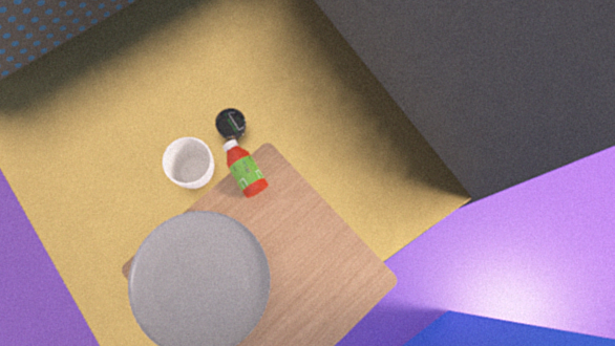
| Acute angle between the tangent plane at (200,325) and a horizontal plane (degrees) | 0 |
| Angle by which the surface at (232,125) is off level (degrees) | 0 |
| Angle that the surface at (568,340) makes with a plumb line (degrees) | 0 |
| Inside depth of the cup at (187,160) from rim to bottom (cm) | 8.9 |
